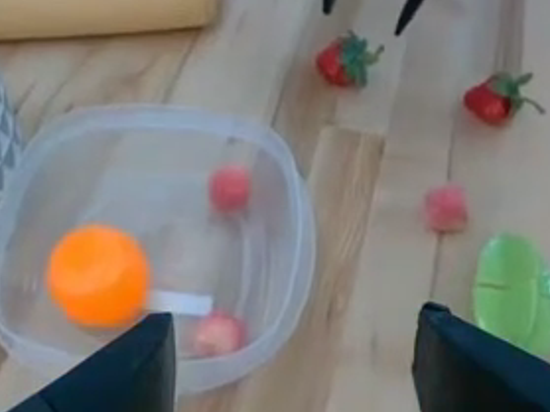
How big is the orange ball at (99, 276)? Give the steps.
Real size ~ 5.4 cm
Edges: (46, 276), (150, 276)
Size in pixels = 150 - 46 = 104 px
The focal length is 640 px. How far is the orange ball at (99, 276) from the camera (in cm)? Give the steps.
Depth = focal length * real size / size in pixels = 640 * 5.4 / 104 = 33.2 cm
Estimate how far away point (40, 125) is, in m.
0.448
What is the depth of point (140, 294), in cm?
34.1
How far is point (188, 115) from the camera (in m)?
0.397
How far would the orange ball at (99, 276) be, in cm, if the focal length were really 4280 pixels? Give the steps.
Depth = focal length * real size / size in pixels = 4280 * 5.4 / 104 = 222.2 cm
